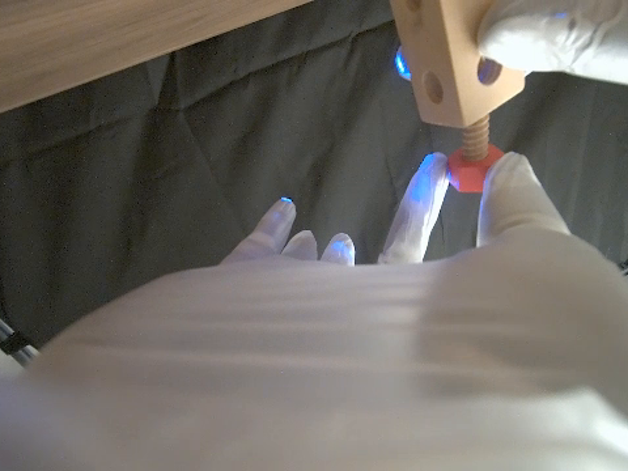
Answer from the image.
(1) Which one is more distant from the lens: point [232, 46] or point [134, 263]?
Solution: point [134, 263]
(2) What's the length of the vector from point [540, 126] to point [357, 194] (meters)? A rough figure will do. Digits only.
Solution: 0.41
(3) What is the range offset of point [540, 126] behind point [349, 72] (meters)? A rough figure will do. Digits only.
Solution: 0.09
(4) Could you tell me how far apart point [134, 263] and point [349, 72] really are (meters)? A rough figure will do. Digits only.
Solution: 0.44
(5) Let me check the distance from point [232, 46] to point [363, 261]. (in meters) A rough figure will do. Digits only.
Solution: 0.39
(6) Range to point [363, 261] (meters)? A rough figure will do. Digits only.
Solution: 0.58
(7) Let me know the depth of point [432, 139]. (in meters) A rough figure will do. Digits only.
Solution: 0.52
